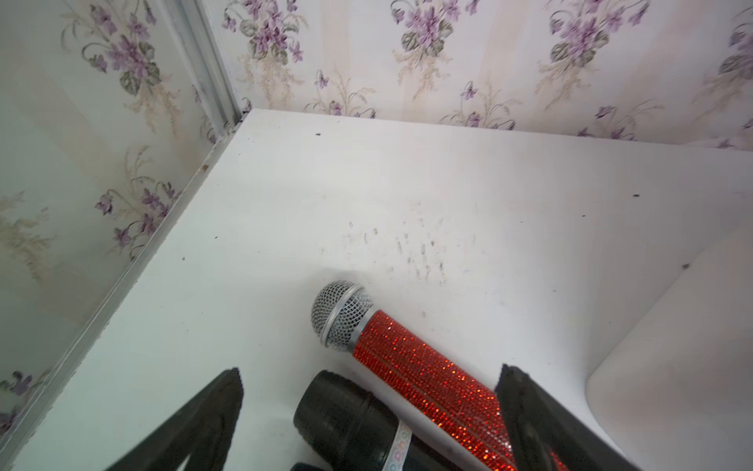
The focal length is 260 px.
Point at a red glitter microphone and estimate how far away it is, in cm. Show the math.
Location: (428, 379)
Edge pixels: (404, 397), (439, 353)
Span in the image = sqrt((439 - 404)**2 + (397 - 353)**2) = 56 px
Physical span ~ 3.7 cm
Depth = focal length * physical span / span in the image = 260 * 3.7 / 56 = 17.2 cm
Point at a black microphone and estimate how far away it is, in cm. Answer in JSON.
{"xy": [346, 415], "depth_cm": 16.0}
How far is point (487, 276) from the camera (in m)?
0.264
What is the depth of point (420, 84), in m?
0.416
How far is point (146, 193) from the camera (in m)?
0.337
